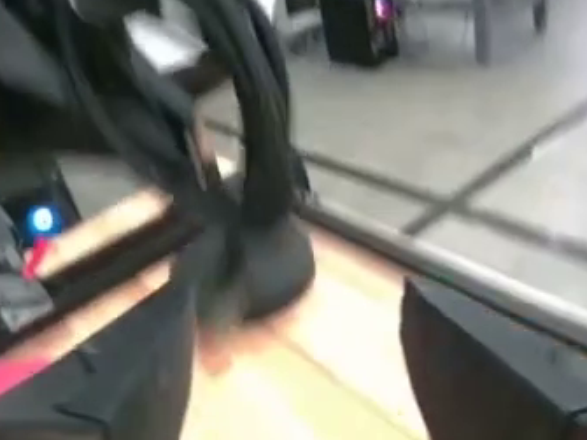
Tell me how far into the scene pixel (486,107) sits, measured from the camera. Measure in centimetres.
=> 292.2
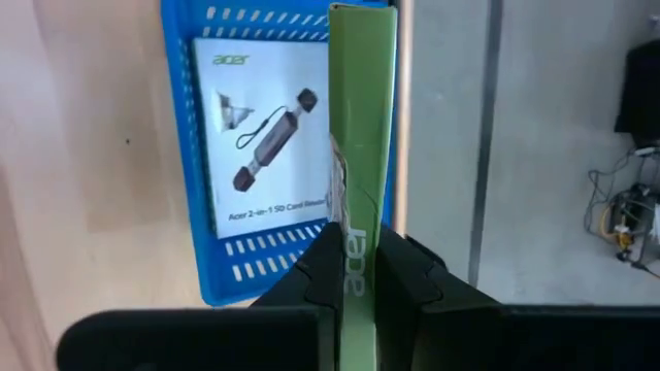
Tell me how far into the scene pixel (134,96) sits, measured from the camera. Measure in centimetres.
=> 19.0
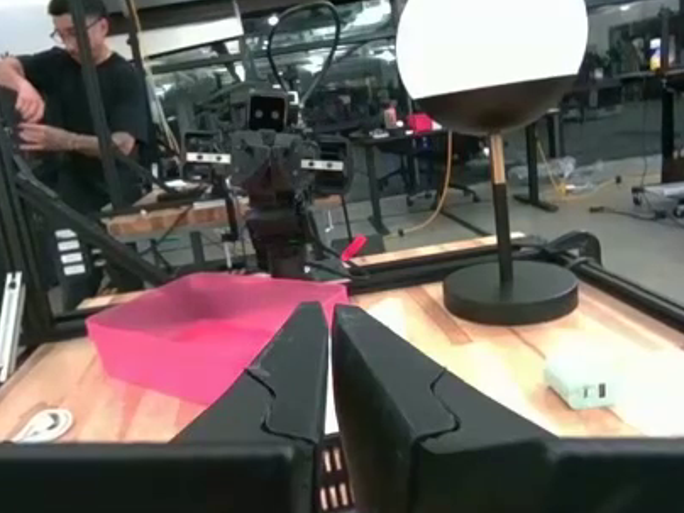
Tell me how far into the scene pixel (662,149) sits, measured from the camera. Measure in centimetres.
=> 486.7
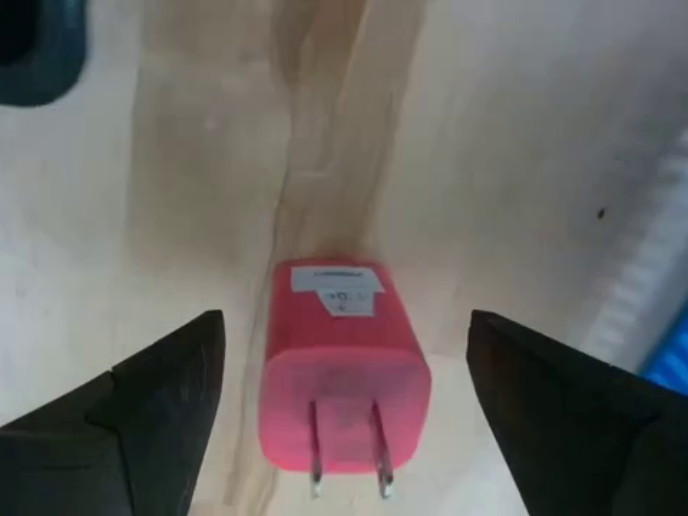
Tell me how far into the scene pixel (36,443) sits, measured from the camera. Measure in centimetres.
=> 4.2
